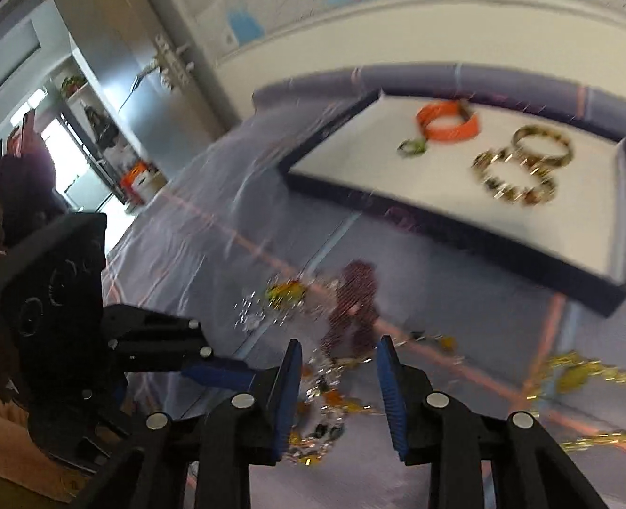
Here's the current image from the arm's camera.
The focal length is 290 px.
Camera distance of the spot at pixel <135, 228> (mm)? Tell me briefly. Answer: Looking through the camera, the spot at pixel <135, 228> is about 432mm away.
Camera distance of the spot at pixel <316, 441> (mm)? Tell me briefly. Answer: Looking through the camera, the spot at pixel <316, 441> is about 130mm away.
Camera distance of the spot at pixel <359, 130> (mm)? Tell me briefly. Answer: Looking through the camera, the spot at pixel <359, 130> is about 310mm away.
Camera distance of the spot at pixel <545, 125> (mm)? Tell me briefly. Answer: Looking through the camera, the spot at pixel <545, 125> is about 190mm away.
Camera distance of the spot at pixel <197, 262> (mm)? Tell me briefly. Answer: Looking through the camera, the spot at pixel <197, 262> is about 277mm away.
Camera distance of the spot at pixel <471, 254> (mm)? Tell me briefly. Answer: Looking through the camera, the spot at pixel <471, 254> is about 161mm away.
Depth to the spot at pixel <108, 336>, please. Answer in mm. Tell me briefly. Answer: The estimated depth of the spot at pixel <108, 336> from the camera is 143mm.
